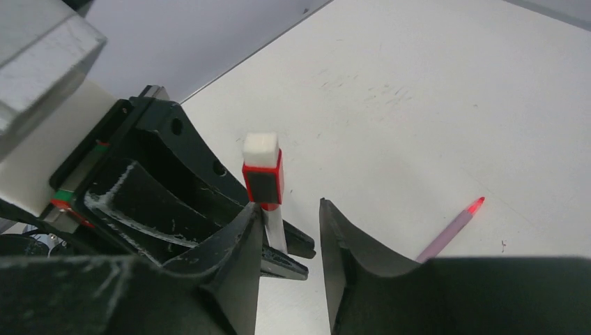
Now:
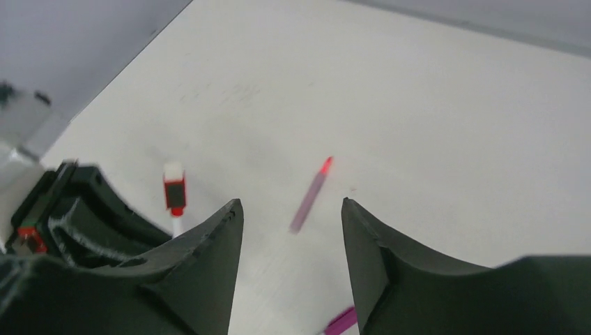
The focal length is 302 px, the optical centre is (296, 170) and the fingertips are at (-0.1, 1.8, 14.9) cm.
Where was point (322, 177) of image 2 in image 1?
[467, 217]
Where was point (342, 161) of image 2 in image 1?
[496, 206]
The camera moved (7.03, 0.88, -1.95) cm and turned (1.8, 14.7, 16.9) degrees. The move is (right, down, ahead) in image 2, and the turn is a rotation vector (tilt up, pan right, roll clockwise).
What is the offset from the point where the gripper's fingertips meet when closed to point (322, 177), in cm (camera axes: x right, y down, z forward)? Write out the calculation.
Match in image 1: (467, 217)
Lens distortion: small
Without the rotation = (467, 217) rotated by (-1.8, -14.7, -16.9) degrees = (384, 185)
Parallax in x = 384 - 322 = 62 px
Pixels from centre = 384 - 296 = 88 px
Depth = (focal length * move right - pixels from centre * move ahead) / parallax = (302 * 7.03 - 88 * (-1.95)) / 62 = (2123.06 - (-171.6)) / 62 = 2294.66 / 62 = 37.0 cm
Right of the camera = (x - centre x) * depth / focal length = (322 - 296) * 37.0 / 302 = 3.2 cm
Down from the camera = (y - centre y) * depth / focal length = (177 - 170) * 37.0 / 302 = 0.9 cm
From the fingertips = (right, down, depth) - fingertips = (3.2, 0.9, 37.0) - (-0.1, 1.8, 14.9) = (3.3, -0.9, 22.1) cm
Between the fingers? no
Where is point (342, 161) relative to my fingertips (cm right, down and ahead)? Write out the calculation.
Match in image 1: (496, 206)
Lens distortion: small
Without the rotation = (496, 206) rotated by (-1.8, -14.7, -16.9) degrees = (403, 168)
Parallax in x = 403 - 342 = 61 px
Pixels from centre = 403 - 296 = 107 px
Depth = (focal length * move right - pixels from centre * move ahead) / parallax = (302 * 7.03 - 107 * (-1.95)) / 61 = (2123.06 - (-208.65)) / 61 = 2331.71 / 61 = 38.2 cm
Right of the camera = (x - centre x) * depth / focal length = (342 - 296) * 38.2 / 302 = 5.8 cm
Down from the camera = (y - centre y) * depth / focal length = (161 - 170) * 38.2 / 302 = -1.1 cm
From the fingertips = (right, down, depth) - fingertips = (5.8, -1.1, 38.2) - (-0.1, 1.8, 14.9) = (5.9, -2.9, 23.3) cm
Between the fingers? no
